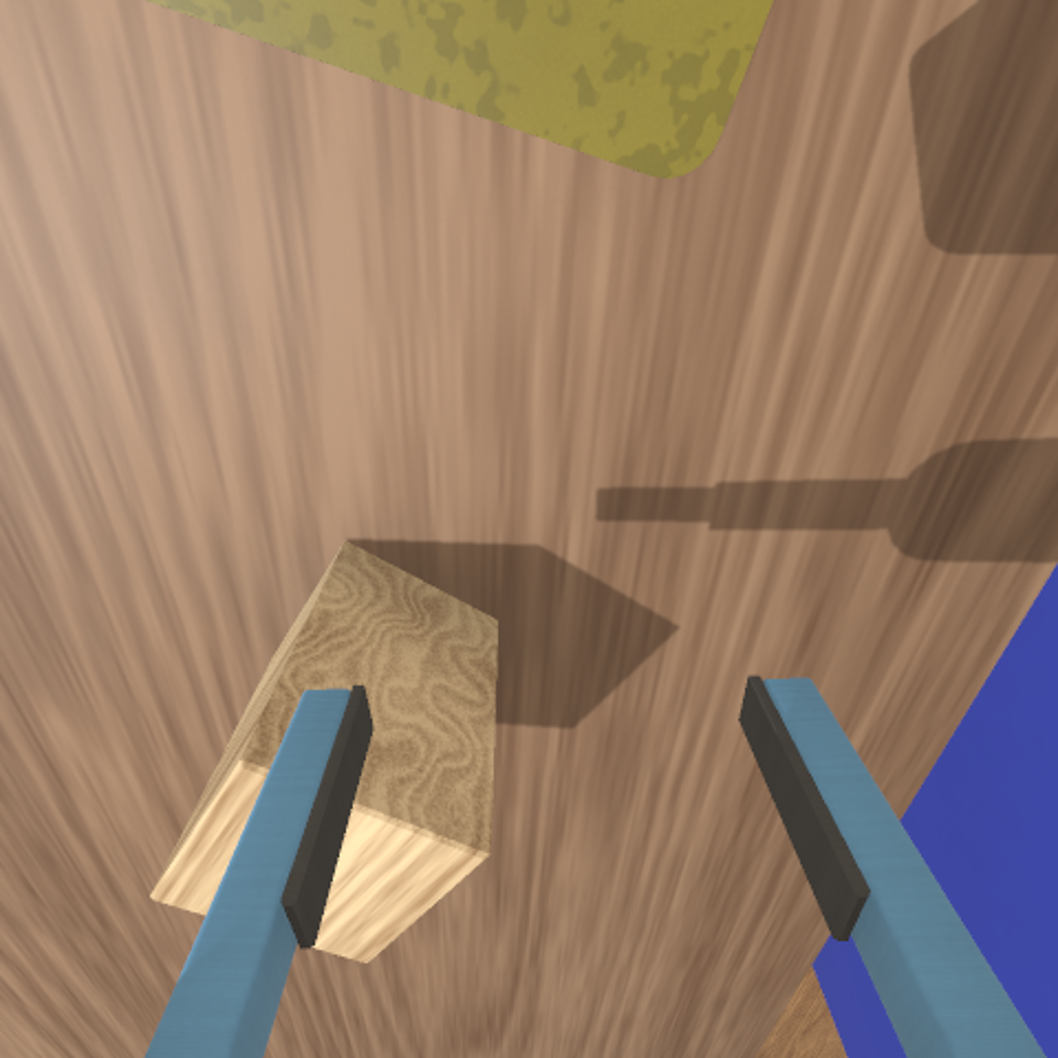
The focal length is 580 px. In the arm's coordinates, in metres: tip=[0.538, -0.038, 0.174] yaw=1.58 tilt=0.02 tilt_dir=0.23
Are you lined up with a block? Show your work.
Block: at (408, 765)
Where the gripper would land: (537, 495)
Gap right in the picture ≈ -0.031 m
Gap up in the picture ≈ -0.033 m
Picture right, in the arm's axes = (cos(yaw), sin(yaw)) = (cos(1.58), sin(1.58)) = (-0.009, 1.000)
Picture up, in the arm's axes = (-sin(yaw), cos(yaw)) = (-1.000, -0.009)
Move = gap right * picture right + gap up * picture up = -0.031 * (-0.009, 1.000) + (-0.033) * (-1.000, -0.009) = (0.033, -0.031) m
Goal = tip + move = (0.538, -0.038) + (0.033, -0.031) = (0.571, -0.069) m
Length of the move = sqrt(0.033^2 + (-0.031)^2) = 0.045 m
Lined up (within 0.02 m)? 0.045 >= 0.02, so no
